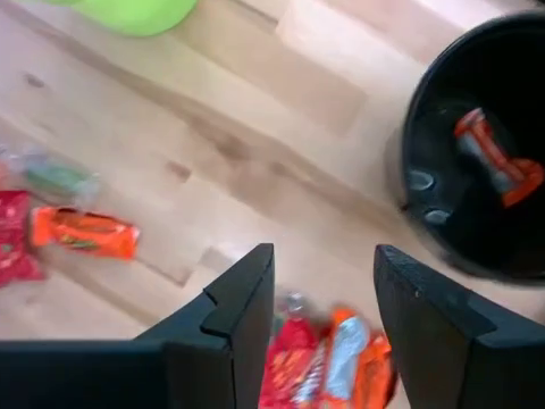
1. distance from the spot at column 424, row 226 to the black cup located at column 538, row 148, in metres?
0.160
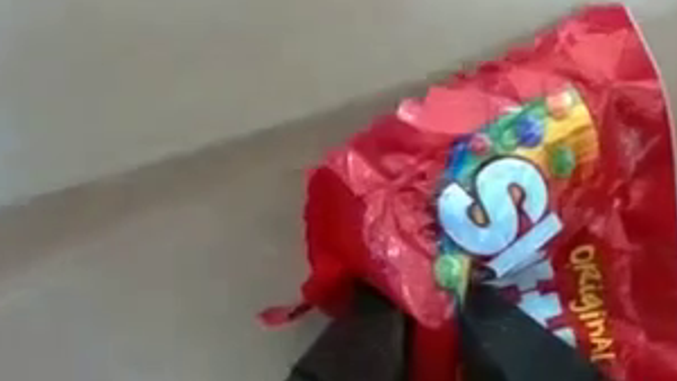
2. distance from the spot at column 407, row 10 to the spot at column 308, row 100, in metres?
0.018
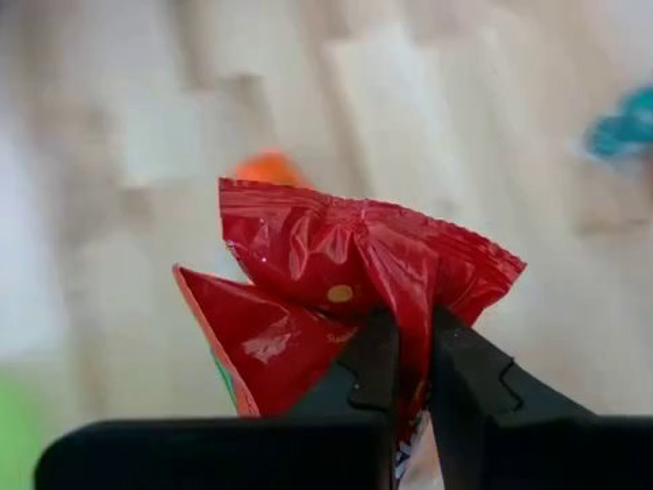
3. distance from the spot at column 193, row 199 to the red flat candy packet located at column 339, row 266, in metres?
0.165
